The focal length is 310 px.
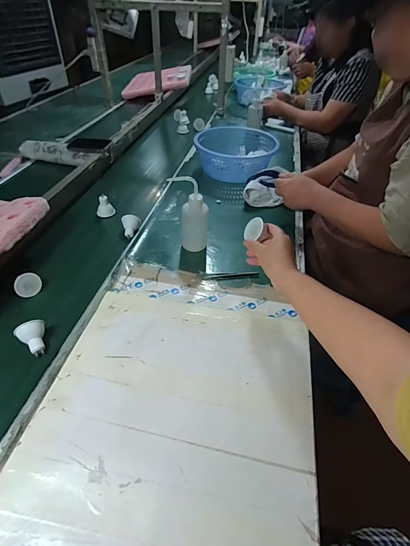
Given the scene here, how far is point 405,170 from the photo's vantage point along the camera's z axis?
0.58 meters

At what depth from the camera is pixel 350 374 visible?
37.1 cm

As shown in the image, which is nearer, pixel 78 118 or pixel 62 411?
pixel 62 411

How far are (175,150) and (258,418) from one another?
43.30 inches

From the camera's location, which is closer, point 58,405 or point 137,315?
point 58,405

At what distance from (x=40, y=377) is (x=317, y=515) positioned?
1.434ft

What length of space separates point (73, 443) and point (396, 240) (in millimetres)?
660

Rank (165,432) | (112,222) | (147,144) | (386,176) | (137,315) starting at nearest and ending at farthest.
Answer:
(165,432), (137,315), (386,176), (112,222), (147,144)

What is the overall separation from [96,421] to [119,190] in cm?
75.1

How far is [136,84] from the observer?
1.85 m

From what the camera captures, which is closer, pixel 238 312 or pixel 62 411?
pixel 62 411

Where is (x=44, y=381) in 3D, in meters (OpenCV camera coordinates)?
(-0.255, 0.172, 0.489)

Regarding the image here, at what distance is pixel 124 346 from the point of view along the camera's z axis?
535 millimetres

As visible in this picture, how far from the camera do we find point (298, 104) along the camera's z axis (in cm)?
166.9

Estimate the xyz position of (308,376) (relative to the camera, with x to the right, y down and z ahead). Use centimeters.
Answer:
(17.0, 17.0, 50.5)

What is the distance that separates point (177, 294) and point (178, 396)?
0.713ft

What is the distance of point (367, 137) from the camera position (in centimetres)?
72.3

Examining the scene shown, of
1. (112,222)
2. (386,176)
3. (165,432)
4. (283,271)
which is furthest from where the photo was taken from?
(112,222)

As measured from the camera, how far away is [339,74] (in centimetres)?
137.8

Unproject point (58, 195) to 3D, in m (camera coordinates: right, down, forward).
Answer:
(-0.394, -0.209, 0.826)

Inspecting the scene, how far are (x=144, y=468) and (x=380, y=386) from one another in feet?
1.01

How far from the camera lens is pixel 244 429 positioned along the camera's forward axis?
1.454 feet

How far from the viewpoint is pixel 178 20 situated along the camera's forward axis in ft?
4.49
